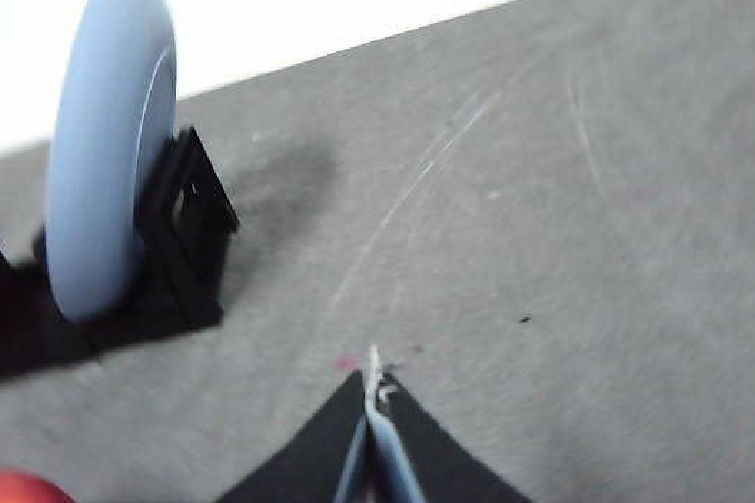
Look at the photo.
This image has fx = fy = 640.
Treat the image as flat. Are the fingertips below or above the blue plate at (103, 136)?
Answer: below
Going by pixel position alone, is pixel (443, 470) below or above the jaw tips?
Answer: below
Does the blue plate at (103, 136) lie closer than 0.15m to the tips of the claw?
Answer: no
